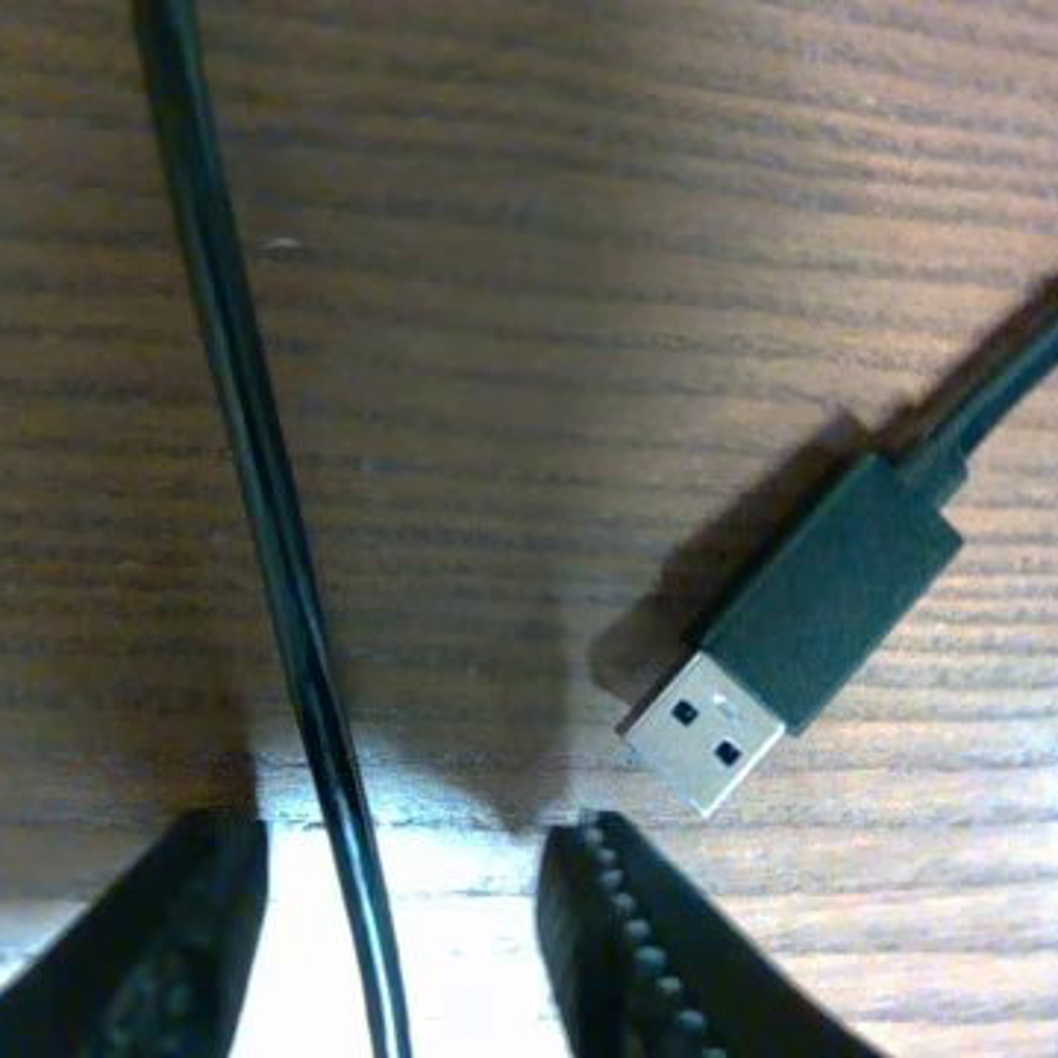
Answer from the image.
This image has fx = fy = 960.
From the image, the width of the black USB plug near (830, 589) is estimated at 0.6 in.
